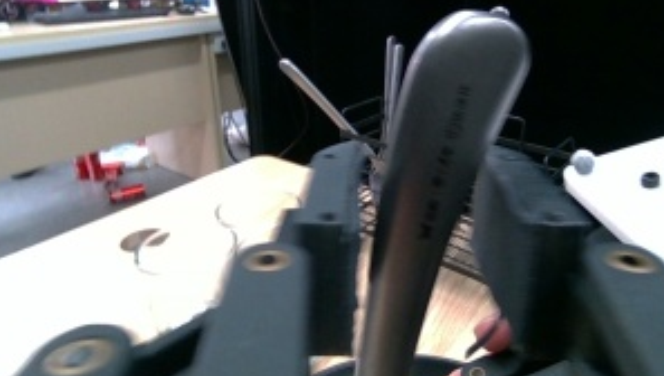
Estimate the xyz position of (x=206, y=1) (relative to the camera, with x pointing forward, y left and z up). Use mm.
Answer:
(2161, 553, 833)

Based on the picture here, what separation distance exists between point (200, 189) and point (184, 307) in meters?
0.323

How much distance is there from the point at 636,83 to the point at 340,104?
0.879 meters

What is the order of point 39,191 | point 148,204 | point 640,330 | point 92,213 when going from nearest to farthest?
point 640,330
point 148,204
point 92,213
point 39,191

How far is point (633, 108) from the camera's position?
1034 millimetres

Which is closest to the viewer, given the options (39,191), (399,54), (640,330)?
(640,330)

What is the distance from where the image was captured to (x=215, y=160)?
7.107 feet

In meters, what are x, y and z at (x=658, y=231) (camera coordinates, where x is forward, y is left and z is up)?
(0.096, -0.068, -0.009)

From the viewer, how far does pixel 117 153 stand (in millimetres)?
2494

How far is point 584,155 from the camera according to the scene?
0.116 meters

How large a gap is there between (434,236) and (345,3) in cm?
147.8

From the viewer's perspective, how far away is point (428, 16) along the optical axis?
4.207 ft

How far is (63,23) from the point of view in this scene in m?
1.761

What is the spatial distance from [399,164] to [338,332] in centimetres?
3.1

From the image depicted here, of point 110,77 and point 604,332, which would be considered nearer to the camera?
point 604,332

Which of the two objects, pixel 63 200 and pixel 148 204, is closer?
pixel 148 204

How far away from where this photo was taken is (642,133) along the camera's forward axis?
1041mm

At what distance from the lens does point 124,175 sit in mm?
2376

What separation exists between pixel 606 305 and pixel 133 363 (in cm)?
5.9

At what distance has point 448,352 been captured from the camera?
38.0 centimetres

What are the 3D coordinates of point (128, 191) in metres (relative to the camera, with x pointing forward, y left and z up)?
(2.172, 0.868, -0.010)

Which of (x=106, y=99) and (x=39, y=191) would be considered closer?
(x=106, y=99)

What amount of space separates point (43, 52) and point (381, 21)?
1.033m
